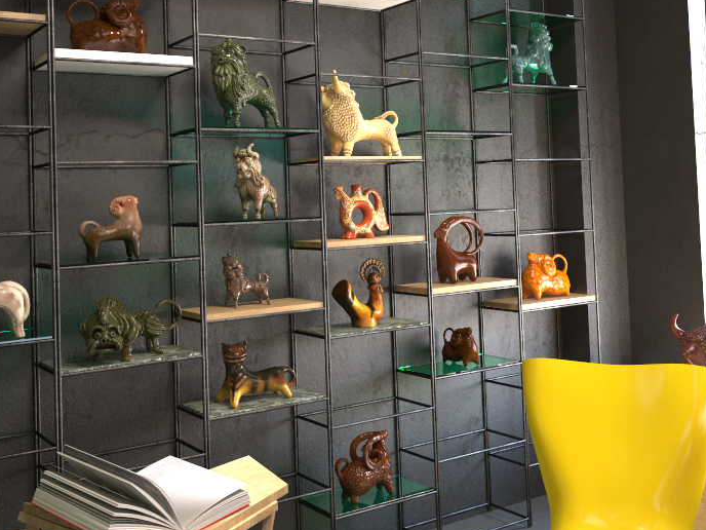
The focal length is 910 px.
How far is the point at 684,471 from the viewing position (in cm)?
290

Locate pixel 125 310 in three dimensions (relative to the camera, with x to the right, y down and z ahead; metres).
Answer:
(-0.78, 0.15, 3.17)

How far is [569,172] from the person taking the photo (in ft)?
14.5

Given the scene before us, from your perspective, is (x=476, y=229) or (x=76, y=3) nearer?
(x=76, y=3)

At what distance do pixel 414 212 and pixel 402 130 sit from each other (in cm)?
36

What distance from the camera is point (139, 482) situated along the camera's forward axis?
2.50m

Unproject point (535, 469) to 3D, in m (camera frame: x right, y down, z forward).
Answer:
(0.88, 0.98, 4.48)

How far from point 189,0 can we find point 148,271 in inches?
40.9

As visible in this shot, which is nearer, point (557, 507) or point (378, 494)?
point (557, 507)

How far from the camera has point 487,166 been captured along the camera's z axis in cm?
426

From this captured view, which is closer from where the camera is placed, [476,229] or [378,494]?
[378,494]

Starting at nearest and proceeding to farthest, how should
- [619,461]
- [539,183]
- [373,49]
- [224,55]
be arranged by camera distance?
[619,461]
[224,55]
[373,49]
[539,183]

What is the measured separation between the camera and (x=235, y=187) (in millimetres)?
3378

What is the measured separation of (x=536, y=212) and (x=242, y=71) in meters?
1.79

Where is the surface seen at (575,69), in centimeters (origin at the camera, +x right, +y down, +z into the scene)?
(108, -95, 432)

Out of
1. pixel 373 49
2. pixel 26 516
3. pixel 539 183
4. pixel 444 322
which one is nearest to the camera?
pixel 26 516

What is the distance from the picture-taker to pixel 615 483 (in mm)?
2974

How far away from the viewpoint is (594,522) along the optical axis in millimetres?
2951

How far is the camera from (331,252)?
381cm

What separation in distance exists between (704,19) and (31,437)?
339 centimetres

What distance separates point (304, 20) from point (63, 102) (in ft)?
3.47

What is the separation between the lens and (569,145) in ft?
14.4

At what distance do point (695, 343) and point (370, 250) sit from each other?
53.1 inches
